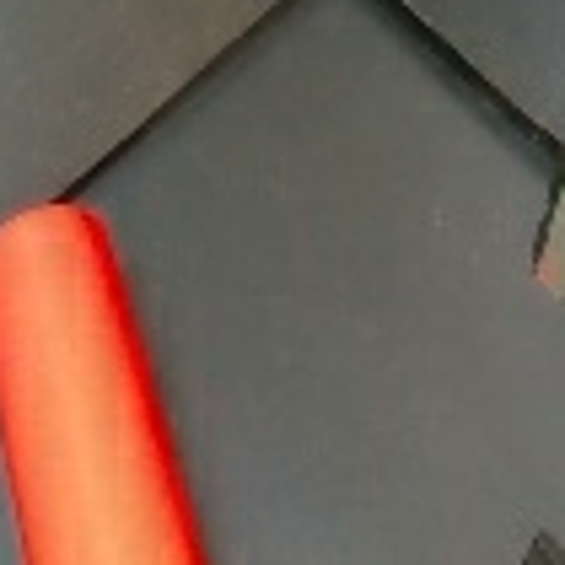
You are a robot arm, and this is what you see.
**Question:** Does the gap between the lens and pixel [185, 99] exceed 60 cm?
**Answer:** No.

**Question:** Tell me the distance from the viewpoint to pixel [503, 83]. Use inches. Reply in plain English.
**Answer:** The distance from the camera to pixel [503, 83] is 14.1 in.

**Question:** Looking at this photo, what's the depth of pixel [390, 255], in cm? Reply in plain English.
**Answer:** In camera coordinates, pixel [390, 255] has a depth of 33.9 cm.

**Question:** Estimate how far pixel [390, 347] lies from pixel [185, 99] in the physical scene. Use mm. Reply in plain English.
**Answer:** As the crow flies, pixel [185, 99] to pixel [390, 347] is 128 mm.

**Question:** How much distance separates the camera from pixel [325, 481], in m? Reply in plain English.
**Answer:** In camera coordinates, pixel [325, 481] has a depth of 0.301 m.

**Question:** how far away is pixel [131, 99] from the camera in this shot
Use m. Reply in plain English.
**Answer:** The z-distance from the camera to pixel [131, 99] is 0.357 m.

